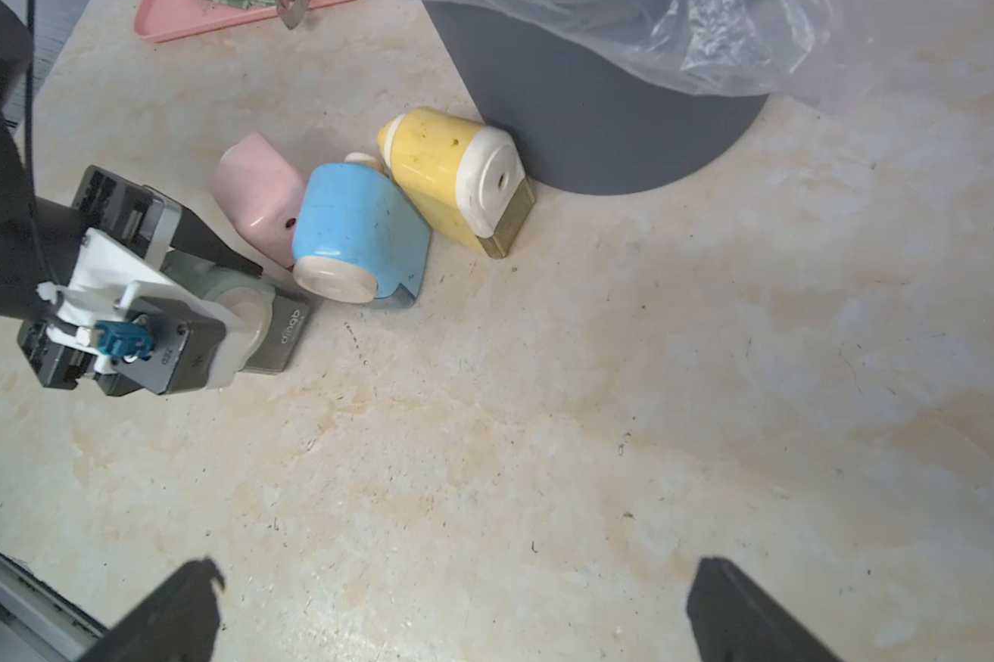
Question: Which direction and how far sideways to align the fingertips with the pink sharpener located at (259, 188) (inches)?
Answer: Left by 5.0 inches

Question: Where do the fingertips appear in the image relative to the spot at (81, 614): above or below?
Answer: Above

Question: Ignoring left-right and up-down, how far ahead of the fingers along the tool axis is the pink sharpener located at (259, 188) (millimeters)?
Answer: 240 millimeters

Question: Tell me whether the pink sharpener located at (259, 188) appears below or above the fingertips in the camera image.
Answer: Above

